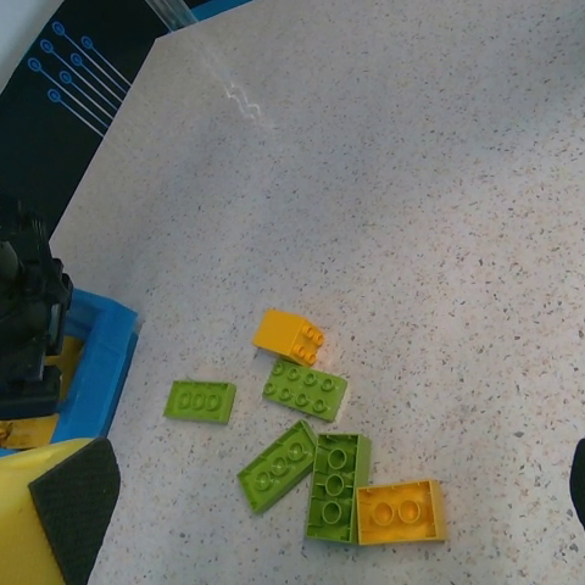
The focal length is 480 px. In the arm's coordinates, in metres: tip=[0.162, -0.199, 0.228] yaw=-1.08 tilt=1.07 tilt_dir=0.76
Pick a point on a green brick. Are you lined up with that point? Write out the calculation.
Green brick: pixel (284, 462)
Where the gripper would land if lowered vertically: (516, 538)
Gap right in the image ≈ -0.148 m
Gap up in the image ≈ 0.050 m
Image right, in the arm's axes = (cos(yaw), sin(yaw)) = (cos(-1.08), sin(-1.08)) = (0.471, -0.882)
Image up, in the arm's axes = (-sin(yaw), cos(yaw)) = (0.882, 0.471)
Move = gap right * image right + gap up * image up = -0.148 * (0.471, -0.882) + 0.050 * (0.882, 0.471) = (-0.026, 0.154) m
New position = tip + move = (0.162, -0.199) + (-0.026, 0.154) = (0.136, -0.045) m
Length of the move = sqrt((-0.026)^2 + 0.154^2) = 0.156 m
Lined up (within 0.02 m)? 0.156 >= 0.02, so no
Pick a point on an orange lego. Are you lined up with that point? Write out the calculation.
Orange lego: pixel (399, 512)
Where the gripper would land if lowered vertically: (516, 538)
Gap right in the image ≈ -0.059 m
Gap up in the image ≈ 0.012 m
Image right, in the arm's axes = (cos(yaw), sin(yaw)) = (cos(-1.08), sin(-1.08)) = (0.471, -0.882)
Image up, in the arm's axes = (-sin(yaw), cos(yaw)) = (0.882, 0.471)
Move = gap right * image right + gap up * image up = -0.059 * (0.471, -0.882) + 0.012 * (0.882, 0.471) = (-0.017, 0.058) m
New position = tip + move = (0.162, -0.199) + (-0.017, 0.058) = (0.145, -0.141) m
Length of the move = sqrt((-0.017)^2 + 0.058^2) = 0.060 m
Lined up (within 0.02 m)? 0.060 >= 0.02, so no
